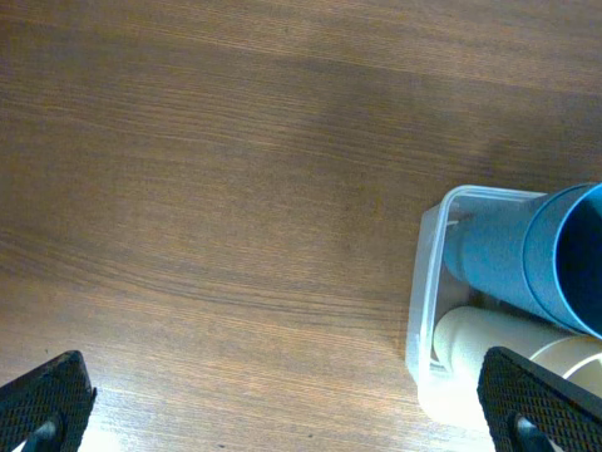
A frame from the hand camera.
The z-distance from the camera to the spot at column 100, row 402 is 41.4 cm.
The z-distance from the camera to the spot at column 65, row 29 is 43.7 cm.
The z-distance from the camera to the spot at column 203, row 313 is 41.7 cm.
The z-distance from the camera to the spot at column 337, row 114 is 42.7 cm.
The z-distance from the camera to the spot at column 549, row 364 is 22.9 cm.
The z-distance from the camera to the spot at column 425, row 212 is 41.5 cm.
